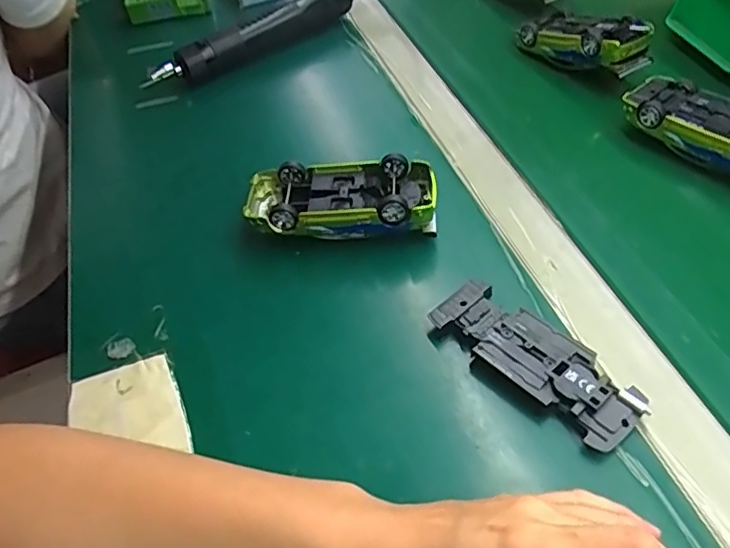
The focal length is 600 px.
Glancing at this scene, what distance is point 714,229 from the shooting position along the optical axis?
0.415 m

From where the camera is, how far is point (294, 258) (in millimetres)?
410

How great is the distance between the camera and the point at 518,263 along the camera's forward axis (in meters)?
0.396

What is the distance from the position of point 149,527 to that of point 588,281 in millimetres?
290

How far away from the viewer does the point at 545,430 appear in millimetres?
330

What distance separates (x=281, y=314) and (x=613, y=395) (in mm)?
202

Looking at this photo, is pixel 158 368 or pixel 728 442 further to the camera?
pixel 158 368

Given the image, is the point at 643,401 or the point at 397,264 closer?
the point at 643,401

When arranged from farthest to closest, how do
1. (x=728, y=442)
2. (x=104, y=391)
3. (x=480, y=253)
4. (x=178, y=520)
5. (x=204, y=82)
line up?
(x=204, y=82) > (x=480, y=253) > (x=104, y=391) > (x=728, y=442) > (x=178, y=520)

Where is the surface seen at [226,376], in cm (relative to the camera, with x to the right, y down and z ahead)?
(-8.1, 6.0, 35.2)

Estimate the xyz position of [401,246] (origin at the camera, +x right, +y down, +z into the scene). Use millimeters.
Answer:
(26, -20, 419)

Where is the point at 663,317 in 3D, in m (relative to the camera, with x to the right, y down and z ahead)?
(0.183, 0.027, 0.366)

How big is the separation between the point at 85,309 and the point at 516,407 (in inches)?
20.13

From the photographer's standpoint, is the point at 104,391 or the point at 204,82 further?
the point at 204,82

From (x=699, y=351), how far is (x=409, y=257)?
18.6 centimetres

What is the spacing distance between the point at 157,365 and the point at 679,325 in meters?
0.318

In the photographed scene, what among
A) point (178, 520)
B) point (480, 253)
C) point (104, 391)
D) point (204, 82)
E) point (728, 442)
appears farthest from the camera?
point (204, 82)

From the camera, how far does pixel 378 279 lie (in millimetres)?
404

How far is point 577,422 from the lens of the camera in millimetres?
316

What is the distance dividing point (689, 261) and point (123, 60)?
559 millimetres

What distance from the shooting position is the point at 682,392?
33.1cm

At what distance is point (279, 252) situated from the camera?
16.10 inches

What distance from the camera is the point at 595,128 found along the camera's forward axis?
49.4 centimetres
